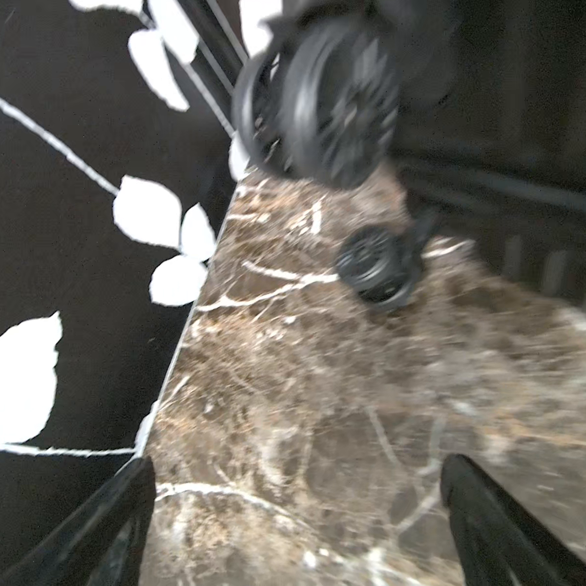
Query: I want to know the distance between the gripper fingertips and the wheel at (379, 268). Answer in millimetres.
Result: 156
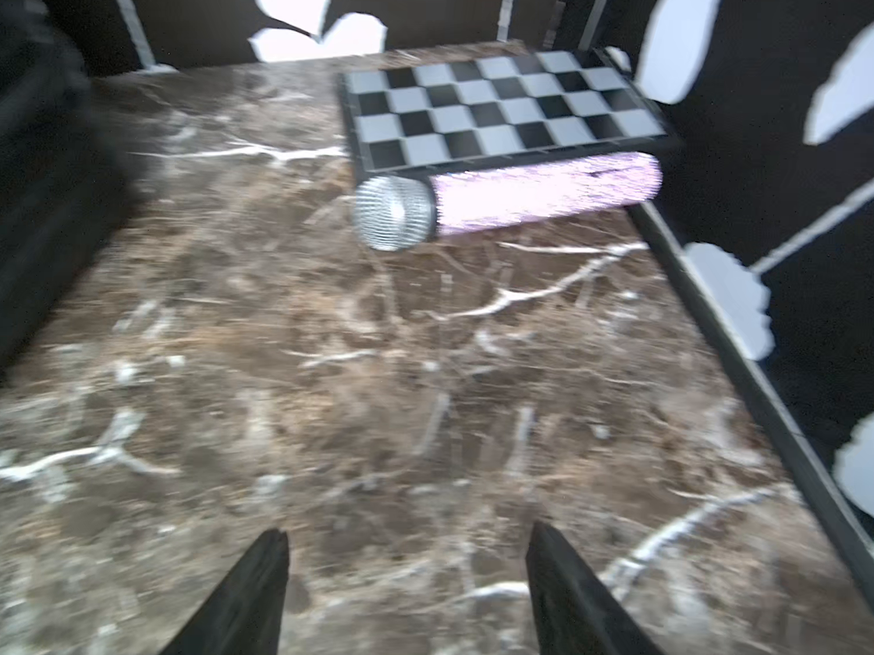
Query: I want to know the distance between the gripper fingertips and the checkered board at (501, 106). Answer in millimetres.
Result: 353
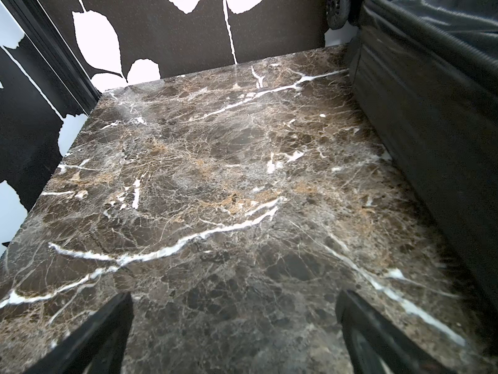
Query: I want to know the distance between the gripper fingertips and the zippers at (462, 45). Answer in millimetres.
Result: 178
